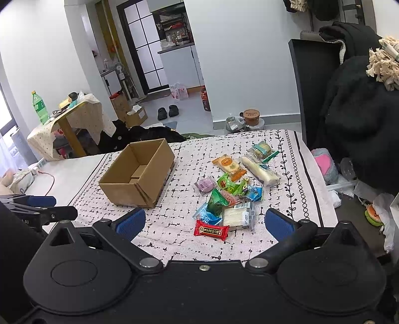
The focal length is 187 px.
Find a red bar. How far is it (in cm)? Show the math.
Position in the image: (212, 229)
Endpoints: (195, 227), (228, 233)
Span in pixels = √((228 − 195)² + (233 − 227)²) = 34 px
Real span ≈ 7.0 cm
Distance = focal length × real span ÷ span in pixels = 187 × 7.0 ÷ 34 = 38.5 cm
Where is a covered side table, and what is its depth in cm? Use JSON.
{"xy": [72, 117], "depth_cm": 125.7}
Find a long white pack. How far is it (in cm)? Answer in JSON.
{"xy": [259, 168], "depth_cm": 44.6}
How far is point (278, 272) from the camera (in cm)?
4.9
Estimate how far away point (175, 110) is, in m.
2.107
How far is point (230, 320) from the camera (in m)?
0.033
